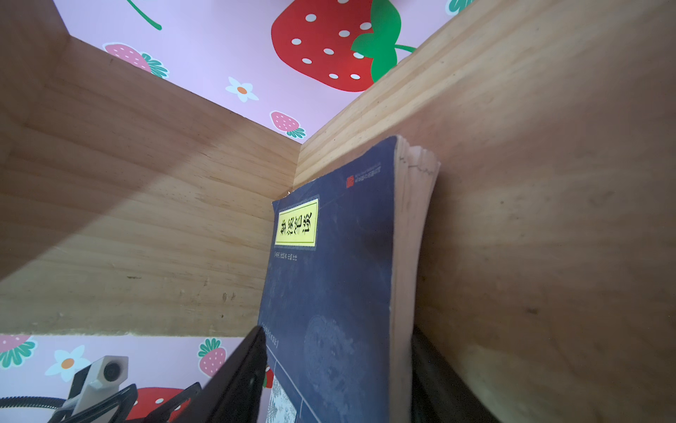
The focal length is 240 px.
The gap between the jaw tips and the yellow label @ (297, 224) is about 3.9 in.
